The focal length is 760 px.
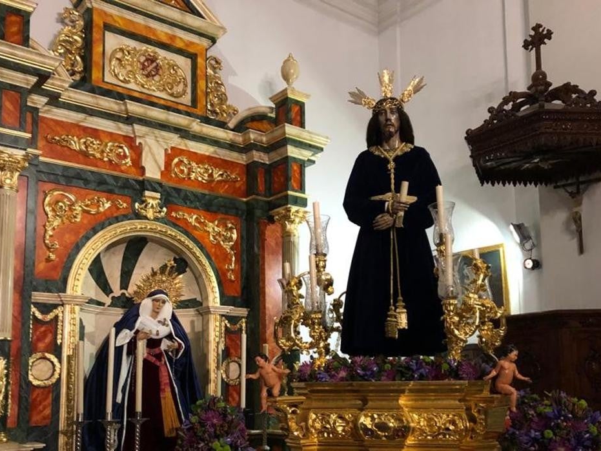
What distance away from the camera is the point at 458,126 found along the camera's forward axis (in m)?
9.24

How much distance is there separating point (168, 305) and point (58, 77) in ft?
7.24

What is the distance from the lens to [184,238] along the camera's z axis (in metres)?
7.34

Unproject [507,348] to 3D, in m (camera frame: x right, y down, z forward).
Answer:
(1.63, 0.97, 6.10)

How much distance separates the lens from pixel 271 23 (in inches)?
364

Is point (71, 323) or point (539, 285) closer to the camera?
point (71, 323)

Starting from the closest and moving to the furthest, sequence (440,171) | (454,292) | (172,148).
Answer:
(454,292), (172,148), (440,171)

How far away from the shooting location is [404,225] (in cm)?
404

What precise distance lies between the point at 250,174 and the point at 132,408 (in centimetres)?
277

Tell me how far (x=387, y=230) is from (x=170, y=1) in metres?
4.69

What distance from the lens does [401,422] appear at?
3.27 metres

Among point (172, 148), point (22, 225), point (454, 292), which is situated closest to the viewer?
point (454, 292)

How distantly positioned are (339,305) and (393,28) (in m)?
7.10

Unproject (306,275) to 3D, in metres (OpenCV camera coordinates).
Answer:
(0.04, 0.29, 4.46)

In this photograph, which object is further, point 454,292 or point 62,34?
point 62,34

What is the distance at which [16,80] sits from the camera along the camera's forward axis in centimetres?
612

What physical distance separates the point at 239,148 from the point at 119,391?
290 cm

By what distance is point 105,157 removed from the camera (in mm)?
6992

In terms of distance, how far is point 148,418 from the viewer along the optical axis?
6.16 meters

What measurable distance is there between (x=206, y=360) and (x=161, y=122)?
2.33 meters

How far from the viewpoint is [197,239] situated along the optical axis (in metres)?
7.47

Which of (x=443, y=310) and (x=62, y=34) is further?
(x=62, y=34)

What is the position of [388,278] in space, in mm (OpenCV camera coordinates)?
(455, 276, 3980)
